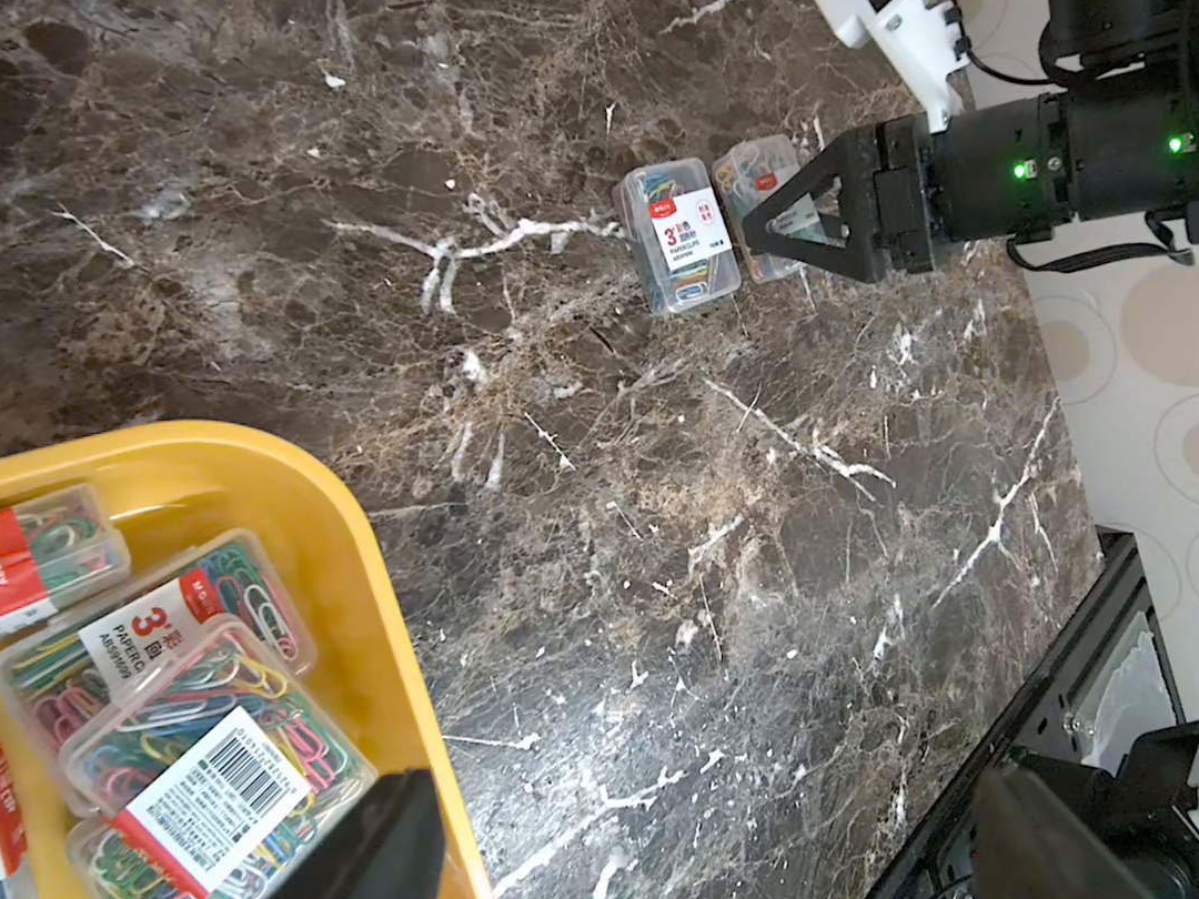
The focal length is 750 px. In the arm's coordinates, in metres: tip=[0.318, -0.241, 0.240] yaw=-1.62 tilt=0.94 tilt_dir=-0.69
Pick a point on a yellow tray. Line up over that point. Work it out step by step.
Yellow tray: at (183, 481)
Spot straight below the gripper: (315, 667)
Error right in the picture ≈ -0.045 m
Error up in the picture ≈ 0.055 m
Picture right, in the arm's axes = (cos(yaw), sin(yaw)) = (cos(-1.62), sin(-1.62)) = (-0.049, -0.999)
Picture up, in the arm's axes = (-sin(yaw), cos(yaw)) = (0.999, -0.049)
Move = error right * picture right + error up * picture up = -0.045 * (-0.049, -0.999) + 0.055 * (0.999, -0.049) = (0.057, 0.042) m
Goal = tip + move = (0.318, -0.241) + (0.057, 0.042) = (0.375, -0.199) m
Length of the move = sqrt(0.057^2 + 0.042^2) = 0.071 m
Lined up already (within 0.02 m)? 0.071 >= 0.02, so no
